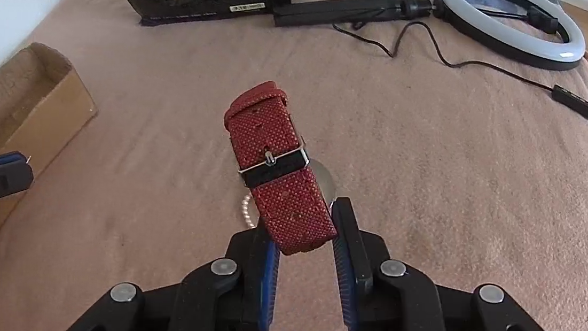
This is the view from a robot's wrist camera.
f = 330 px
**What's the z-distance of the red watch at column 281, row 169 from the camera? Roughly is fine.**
89 mm

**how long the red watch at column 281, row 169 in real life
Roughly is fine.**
51 mm

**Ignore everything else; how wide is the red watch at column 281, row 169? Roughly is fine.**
19 mm

